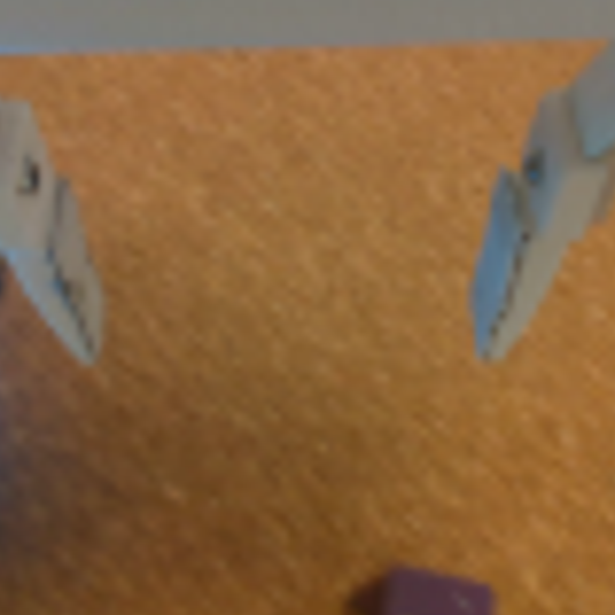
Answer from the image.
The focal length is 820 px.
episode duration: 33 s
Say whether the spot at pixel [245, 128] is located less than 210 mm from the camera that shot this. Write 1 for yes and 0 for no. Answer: 0
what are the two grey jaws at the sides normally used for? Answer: They're used to grasp and hold objects.
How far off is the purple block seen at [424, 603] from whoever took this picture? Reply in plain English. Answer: The depth is 244 mm.
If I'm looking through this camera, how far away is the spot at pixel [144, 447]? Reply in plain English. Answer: Roughly 278 mm.
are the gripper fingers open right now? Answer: Yes, the two fingers are spread apart with nothing held between them.
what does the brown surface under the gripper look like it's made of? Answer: It looks like a textured material, possibly carpet or cork.
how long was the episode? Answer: 33 s
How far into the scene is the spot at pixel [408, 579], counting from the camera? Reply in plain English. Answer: Roughly 246 mm from the viewpoint.
